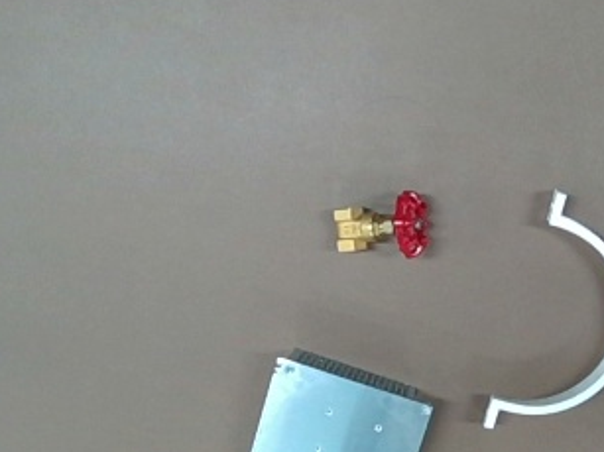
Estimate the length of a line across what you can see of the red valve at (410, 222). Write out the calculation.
Actual size ~ 5.1 cm
Edge pixels: (410, 191), (410, 258)
Size in the image = 258 - 191 = 67 px
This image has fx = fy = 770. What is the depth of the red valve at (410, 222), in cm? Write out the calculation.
Distance = focal length * actual size / size in the image = 770 * 5.1 / 67 = 58.6 cm
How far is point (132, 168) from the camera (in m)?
0.626
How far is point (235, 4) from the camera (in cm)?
59.7
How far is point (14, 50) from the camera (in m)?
0.615
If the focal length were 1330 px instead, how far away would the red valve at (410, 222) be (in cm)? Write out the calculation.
Distance = focal length * actual size / size in the image = 1330 * 5.1 / 67 = 101.2 cm
